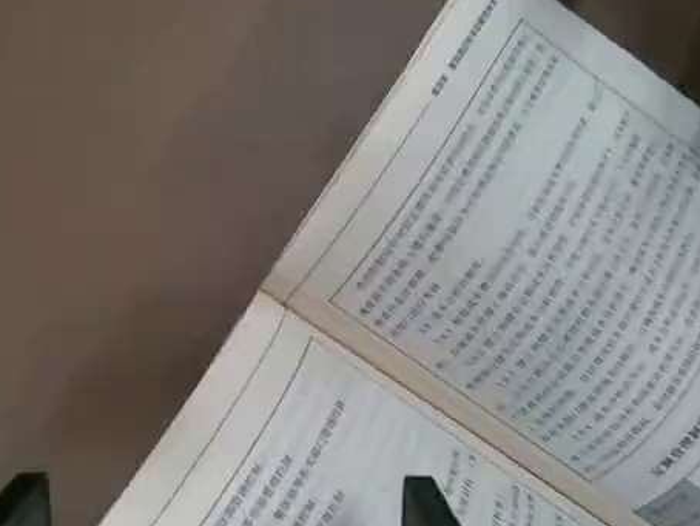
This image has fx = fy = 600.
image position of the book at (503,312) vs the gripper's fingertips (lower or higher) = higher
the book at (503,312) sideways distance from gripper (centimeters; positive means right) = 9
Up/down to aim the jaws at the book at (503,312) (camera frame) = up
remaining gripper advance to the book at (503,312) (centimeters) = 6
